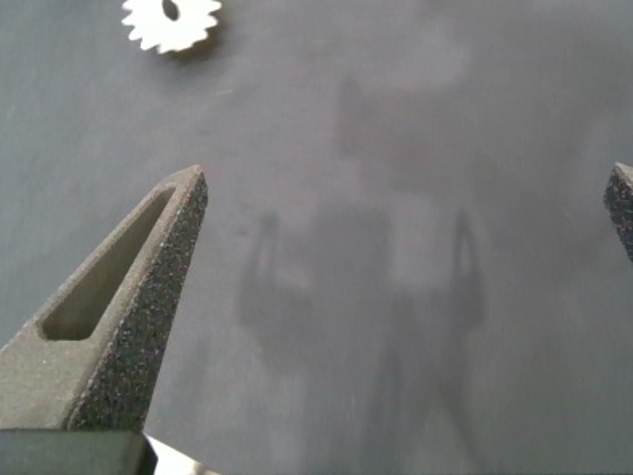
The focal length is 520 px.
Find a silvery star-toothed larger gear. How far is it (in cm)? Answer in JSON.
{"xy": [171, 5], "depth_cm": 25.4}
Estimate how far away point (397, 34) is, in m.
0.281
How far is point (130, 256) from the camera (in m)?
0.095
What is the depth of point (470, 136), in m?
0.282
